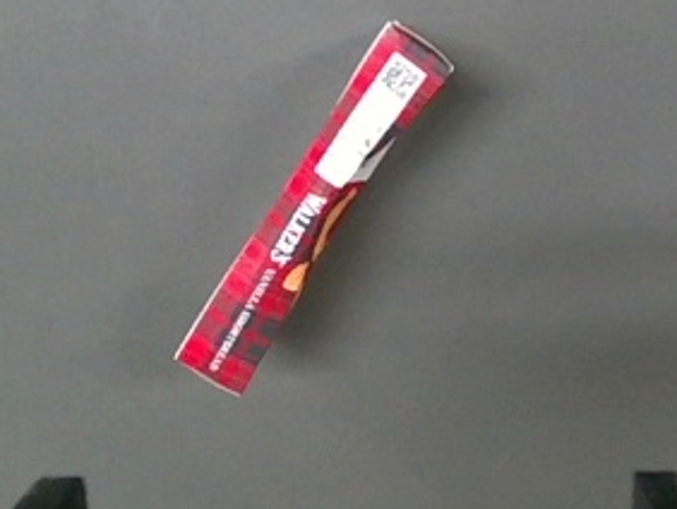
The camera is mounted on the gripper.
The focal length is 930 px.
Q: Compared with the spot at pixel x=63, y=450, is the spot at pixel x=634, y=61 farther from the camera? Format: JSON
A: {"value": false}
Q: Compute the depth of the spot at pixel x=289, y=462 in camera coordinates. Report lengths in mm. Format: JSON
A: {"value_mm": 613}
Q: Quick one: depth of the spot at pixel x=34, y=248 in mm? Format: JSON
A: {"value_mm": 591}
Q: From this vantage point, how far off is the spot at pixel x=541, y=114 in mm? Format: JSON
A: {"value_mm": 542}
